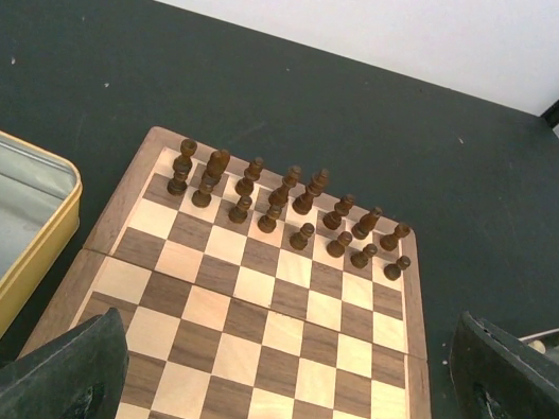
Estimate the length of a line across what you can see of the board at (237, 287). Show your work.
Real span ≈ 30.3 cm
Edges: (58, 287), (419, 287)
Span in pixels = 419 - 58 = 361 px
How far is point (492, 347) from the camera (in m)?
0.076
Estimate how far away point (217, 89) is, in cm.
49.6
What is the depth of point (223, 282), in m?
0.319
